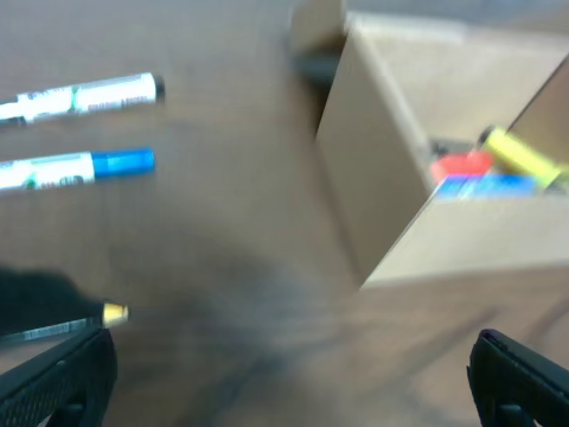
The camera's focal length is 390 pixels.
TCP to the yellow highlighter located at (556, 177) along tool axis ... 7.9 in
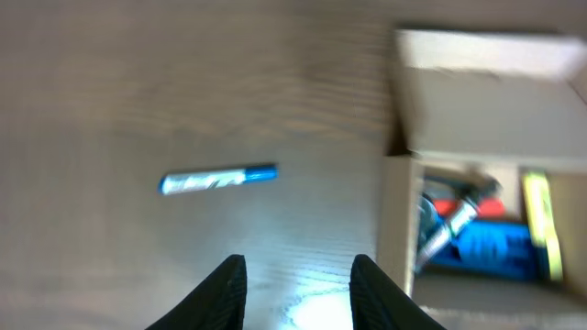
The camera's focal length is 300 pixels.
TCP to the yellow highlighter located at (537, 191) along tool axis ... 8.3 in
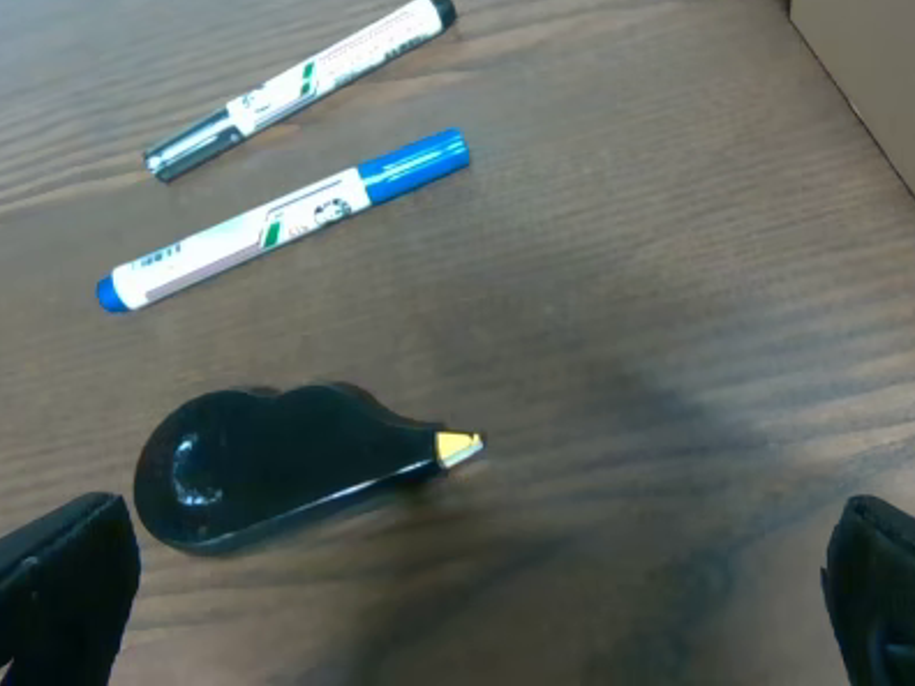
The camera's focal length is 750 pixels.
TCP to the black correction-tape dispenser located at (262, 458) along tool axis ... 3.6 in
